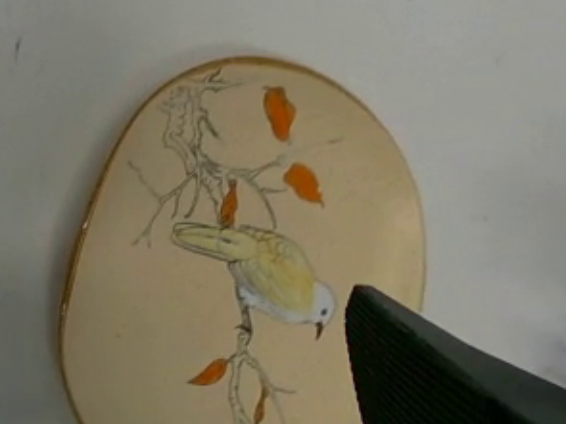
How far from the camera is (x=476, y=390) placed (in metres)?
0.10

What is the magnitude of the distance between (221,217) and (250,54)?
78mm

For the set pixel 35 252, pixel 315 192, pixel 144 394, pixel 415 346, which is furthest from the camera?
pixel 315 192

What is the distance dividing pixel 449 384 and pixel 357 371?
47 mm

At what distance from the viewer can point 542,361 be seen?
1.690 feet

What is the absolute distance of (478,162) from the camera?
0.46 meters

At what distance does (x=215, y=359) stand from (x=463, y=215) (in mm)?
185

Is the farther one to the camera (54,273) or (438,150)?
(438,150)

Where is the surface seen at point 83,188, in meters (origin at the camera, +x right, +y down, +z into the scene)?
(-0.082, -0.010, 0.303)

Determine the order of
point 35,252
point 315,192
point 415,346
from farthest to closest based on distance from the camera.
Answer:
point 315,192 → point 35,252 → point 415,346

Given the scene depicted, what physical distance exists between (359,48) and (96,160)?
0.519 ft

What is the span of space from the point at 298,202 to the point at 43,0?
0.15m

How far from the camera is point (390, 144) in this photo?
0.38 meters

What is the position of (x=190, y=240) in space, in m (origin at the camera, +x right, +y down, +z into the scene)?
(-0.041, 0.013, 0.329)

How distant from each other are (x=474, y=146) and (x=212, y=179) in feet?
0.62

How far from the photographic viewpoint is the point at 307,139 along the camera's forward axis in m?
0.36

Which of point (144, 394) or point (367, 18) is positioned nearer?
point (144, 394)

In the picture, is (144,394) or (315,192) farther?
(315,192)

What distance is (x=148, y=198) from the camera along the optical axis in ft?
1.01

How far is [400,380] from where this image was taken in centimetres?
12.1

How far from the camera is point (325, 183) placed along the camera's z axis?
370 millimetres

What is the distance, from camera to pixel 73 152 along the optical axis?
0.30m

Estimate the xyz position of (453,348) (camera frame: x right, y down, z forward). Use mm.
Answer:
(24, 20, 114)
